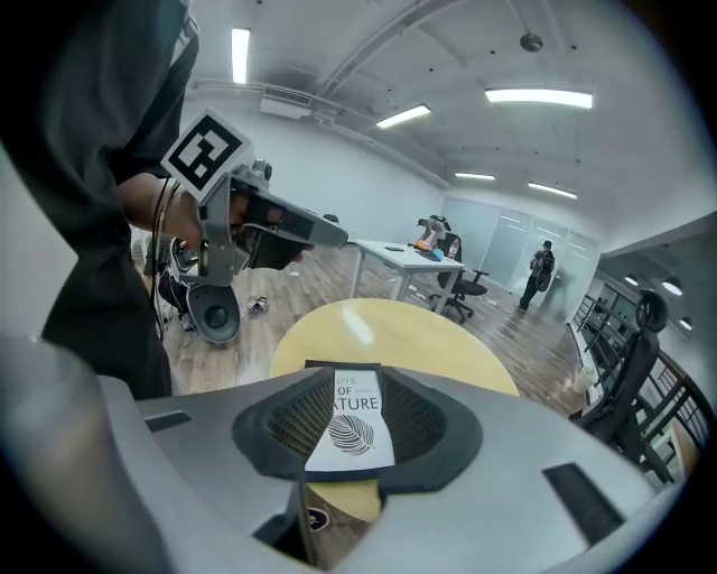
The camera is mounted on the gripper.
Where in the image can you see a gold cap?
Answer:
not visible
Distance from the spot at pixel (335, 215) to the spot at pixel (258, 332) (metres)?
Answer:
3.80
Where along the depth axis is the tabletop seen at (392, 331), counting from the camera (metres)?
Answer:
0.47
